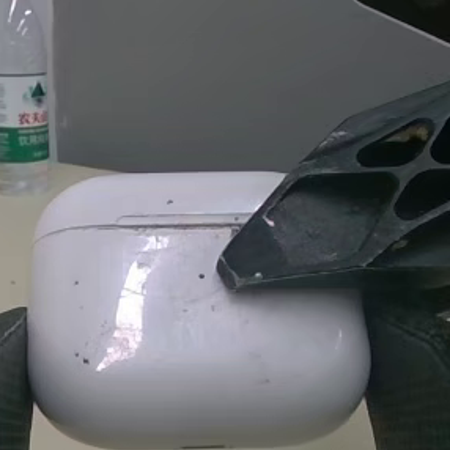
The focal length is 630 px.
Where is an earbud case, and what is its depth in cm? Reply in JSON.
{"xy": [164, 321], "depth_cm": 8.8}
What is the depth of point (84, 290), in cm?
9.1
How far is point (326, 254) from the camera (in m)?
0.086
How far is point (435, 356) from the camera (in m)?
0.072
